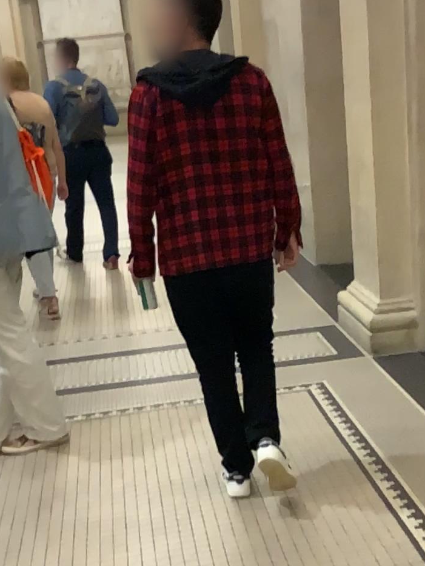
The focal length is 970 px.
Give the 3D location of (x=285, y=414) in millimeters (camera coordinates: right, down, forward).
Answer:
(326, 590, 4320)

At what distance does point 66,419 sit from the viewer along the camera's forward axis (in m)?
4.45

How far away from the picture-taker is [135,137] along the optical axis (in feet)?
10.3

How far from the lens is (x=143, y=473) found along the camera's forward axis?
3.79 metres

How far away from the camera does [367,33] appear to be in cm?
481

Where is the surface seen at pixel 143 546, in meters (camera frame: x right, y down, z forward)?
(-0.23, 0.87, 3.16)

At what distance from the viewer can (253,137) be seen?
10.4ft

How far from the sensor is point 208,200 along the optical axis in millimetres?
3128

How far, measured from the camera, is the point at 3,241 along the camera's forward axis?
3898 millimetres

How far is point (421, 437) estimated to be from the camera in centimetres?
386

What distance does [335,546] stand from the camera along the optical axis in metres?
3.04
